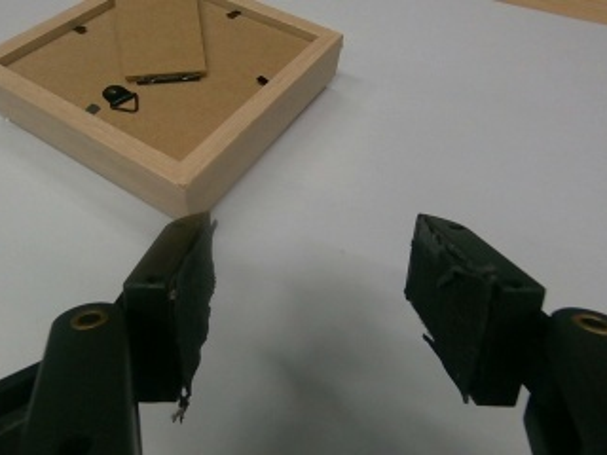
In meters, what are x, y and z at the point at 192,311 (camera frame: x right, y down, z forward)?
(-0.022, 0.016, 0.079)

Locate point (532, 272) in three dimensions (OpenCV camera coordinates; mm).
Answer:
(90, 18, 171)

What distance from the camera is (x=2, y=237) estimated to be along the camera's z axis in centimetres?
15.1

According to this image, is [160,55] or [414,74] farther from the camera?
[414,74]

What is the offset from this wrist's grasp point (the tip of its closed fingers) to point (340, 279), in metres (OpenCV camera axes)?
(0.014, 0.013, 0.045)

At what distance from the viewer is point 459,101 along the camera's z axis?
9.12 inches

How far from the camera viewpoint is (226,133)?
0.506 feet

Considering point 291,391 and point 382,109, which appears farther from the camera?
point 382,109

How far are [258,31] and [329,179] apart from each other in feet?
0.276

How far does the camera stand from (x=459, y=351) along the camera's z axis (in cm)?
8.0

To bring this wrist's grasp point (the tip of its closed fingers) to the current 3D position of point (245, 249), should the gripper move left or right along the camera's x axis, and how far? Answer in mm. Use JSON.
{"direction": "left", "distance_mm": 23}

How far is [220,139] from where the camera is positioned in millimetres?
152

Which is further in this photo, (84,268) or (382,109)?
(382,109)

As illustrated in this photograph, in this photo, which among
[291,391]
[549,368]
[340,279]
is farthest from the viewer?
[340,279]

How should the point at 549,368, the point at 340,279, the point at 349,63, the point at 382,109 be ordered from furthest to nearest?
1. the point at 349,63
2. the point at 382,109
3. the point at 340,279
4. the point at 549,368

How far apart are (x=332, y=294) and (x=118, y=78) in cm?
12.8

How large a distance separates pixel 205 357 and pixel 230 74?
0.120 meters

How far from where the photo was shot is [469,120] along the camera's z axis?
0.223 meters

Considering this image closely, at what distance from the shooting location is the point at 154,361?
0.071 metres

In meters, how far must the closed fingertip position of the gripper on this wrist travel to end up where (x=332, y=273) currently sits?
0.049

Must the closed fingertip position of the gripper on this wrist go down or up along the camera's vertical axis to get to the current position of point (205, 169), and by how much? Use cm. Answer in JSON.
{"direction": "up", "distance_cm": 2.7}

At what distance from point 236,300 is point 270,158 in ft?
0.238

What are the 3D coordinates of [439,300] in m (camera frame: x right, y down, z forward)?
(0.028, 0.015, 0.088)

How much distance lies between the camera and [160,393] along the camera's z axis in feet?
0.240

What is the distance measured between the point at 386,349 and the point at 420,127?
120 mm

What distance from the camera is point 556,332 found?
0.068 m
